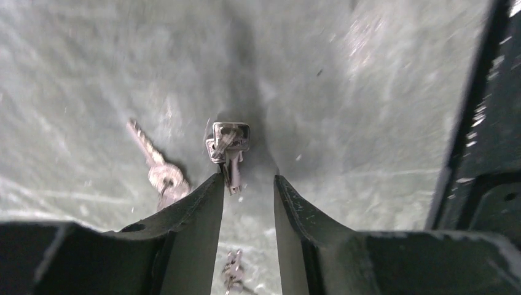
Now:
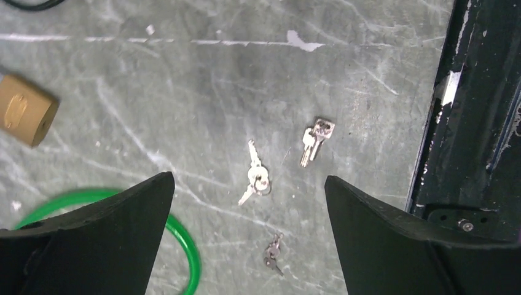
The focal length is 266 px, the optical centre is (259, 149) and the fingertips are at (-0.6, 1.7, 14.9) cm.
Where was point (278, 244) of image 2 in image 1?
[238, 264]
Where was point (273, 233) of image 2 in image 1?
[226, 252]
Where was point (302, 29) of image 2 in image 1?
out of view
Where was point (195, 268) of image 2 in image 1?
out of view
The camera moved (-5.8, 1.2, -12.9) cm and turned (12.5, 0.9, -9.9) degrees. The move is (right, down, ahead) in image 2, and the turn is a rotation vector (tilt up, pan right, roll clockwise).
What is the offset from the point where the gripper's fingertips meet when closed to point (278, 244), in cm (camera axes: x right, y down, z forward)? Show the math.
Same point in image 1: (238, 264)
Lens distortion: small
Corrected for the turn = (238, 264) rotated by (-12.5, -0.9, 9.9) degrees = (203, 335)
Parallax in y = 335 - 244 = 91 px
Pixels from centre = 335 - 149 = 186 px
Depth = (focal length · move down - pixels from centre · move ahead) / parallax = (266 · 1.2 - 186 · (-12.9)) / 91 = (319.2 - (-2399.4)) / 91 = 2718.6 / 91 = 29.9 cm
Right of the camera = (x - centre x) · depth / focal length = (278 - 259) · 29.9 / 266 = 2.1 cm
Down from the camera = (y - centre y) · depth / focal length = (244 - 149) · 29.9 / 266 = 10.7 cm
From the fingertips = (right, down, depth) - fingertips = (2.1, 10.7, 29.9) - (-0.6, 1.7, 14.9) = (2.7, 9.0, 15.0) cm
Is that point where the fingertips would close? no
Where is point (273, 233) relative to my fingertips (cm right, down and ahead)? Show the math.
Same point in image 1: (226, 252)
Lens distortion: small
Corrected for the turn = (226, 252) rotated by (-12.5, -0.9, 9.9) degrees = (193, 317)
Parallax in y = 317 - 233 = 84 px
Pixels from centre = 317 - 149 = 168 px
Depth = (focal length · move down - pixels from centre · move ahead) / parallax = (266 · 1.2 - 168 · (-12.9)) / 84 = (319.2 - (-2167.2)) / 84 = 2486.4 / 84 = 29.6 cm
Right of the camera = (x - centre x) · depth / focal length = (273 - 259) · 29.6 / 266 = 1.6 cm
Down from the camera = (y - centre y) · depth / focal length = (233 - 149) · 29.6 / 266 = 9.3 cm
From the fingertips = (right, down, depth) - fingertips = (1.6, 9.3, 29.6) - (-0.6, 1.7, 14.9) = (2.2, 7.6, 14.7) cm
Is that point where the fingertips would close? no
